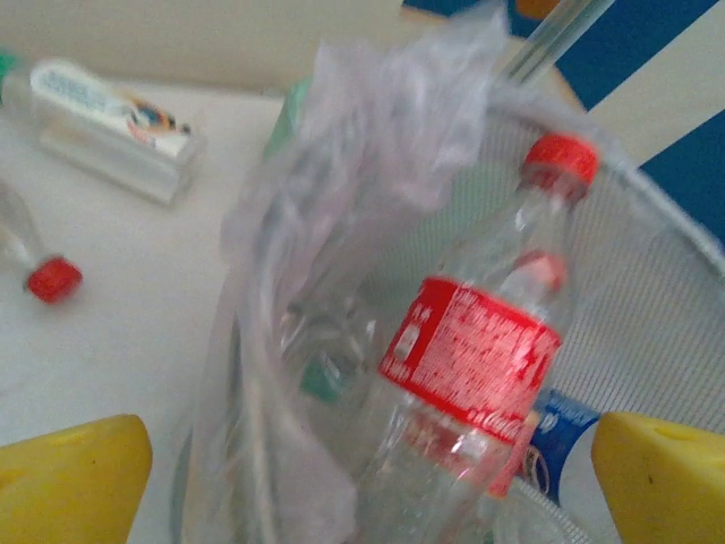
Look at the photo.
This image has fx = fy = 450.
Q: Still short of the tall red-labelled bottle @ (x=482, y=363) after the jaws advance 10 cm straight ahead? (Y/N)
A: N
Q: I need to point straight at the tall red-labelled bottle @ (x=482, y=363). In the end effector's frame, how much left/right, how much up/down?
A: Move 4.1 cm right and 2.7 cm down.
